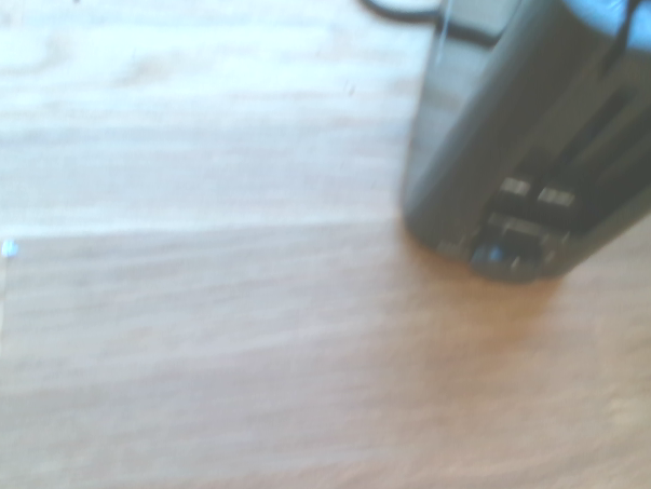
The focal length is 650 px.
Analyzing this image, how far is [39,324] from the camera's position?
27.2 cm

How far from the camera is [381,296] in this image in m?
0.29

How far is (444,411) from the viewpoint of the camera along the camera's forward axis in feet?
0.93

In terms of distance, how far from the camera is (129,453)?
0.26 metres

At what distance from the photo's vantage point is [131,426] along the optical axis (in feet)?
0.87

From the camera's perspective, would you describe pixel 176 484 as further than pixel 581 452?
No

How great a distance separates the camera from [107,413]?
0.27 meters

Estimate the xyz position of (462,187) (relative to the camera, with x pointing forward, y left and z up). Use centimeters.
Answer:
(24.5, -5.1, 2.1)

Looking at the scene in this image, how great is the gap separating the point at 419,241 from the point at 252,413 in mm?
108

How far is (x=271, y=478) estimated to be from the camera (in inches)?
10.46

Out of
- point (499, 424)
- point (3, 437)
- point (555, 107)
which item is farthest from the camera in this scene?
point (499, 424)

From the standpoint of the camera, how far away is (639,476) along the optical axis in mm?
285

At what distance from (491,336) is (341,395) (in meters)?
0.07

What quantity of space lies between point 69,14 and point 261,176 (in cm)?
12.4

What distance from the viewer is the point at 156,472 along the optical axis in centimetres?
26.1

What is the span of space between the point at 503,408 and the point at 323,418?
79 mm

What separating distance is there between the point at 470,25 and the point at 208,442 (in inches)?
9.33

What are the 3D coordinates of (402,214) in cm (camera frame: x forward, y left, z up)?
(30.7, -3.6, 1.4)

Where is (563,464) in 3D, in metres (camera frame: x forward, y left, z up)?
(0.282, -0.101, -0.093)

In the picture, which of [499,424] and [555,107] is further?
[499,424]

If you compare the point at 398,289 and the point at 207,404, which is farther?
the point at 398,289

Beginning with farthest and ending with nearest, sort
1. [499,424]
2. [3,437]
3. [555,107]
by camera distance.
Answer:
[499,424] → [3,437] → [555,107]

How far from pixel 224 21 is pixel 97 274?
0.463ft
